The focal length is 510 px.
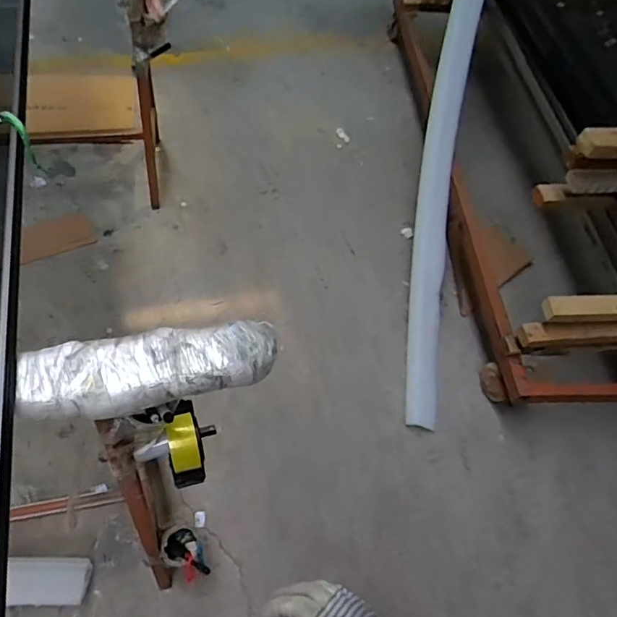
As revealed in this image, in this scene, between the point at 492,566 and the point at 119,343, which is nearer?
the point at 119,343

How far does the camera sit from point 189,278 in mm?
1707

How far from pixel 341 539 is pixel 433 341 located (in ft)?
2.172

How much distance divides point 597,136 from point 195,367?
3.540 feet

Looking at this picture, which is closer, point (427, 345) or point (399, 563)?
point (399, 563)

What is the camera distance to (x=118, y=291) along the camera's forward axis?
1.661 meters

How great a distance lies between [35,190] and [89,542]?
1.251 m

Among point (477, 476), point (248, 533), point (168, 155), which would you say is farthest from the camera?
point (168, 155)

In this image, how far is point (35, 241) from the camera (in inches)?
68.91

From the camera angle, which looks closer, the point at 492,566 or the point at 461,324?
the point at 492,566

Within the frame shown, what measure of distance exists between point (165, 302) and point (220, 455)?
560 mm

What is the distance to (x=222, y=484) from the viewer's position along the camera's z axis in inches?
53.55

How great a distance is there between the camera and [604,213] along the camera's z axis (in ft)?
5.179

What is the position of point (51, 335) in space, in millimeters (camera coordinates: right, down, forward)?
(-822, 89, 1562)

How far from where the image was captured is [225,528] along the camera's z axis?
1.310 metres

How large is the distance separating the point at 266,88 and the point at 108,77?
2.206ft

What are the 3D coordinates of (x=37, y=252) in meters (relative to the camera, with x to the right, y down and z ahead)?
(-0.963, -0.197, 1.748)

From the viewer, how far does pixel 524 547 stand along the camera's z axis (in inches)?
57.01

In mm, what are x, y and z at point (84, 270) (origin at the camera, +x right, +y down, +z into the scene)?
(-750, -127, 1660)

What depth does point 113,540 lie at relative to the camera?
124.2 centimetres

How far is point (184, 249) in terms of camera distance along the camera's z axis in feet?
5.721

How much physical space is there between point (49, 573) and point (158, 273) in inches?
37.20

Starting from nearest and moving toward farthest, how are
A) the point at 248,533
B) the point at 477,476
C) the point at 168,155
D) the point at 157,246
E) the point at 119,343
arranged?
the point at 119,343 < the point at 248,533 < the point at 477,476 < the point at 157,246 < the point at 168,155
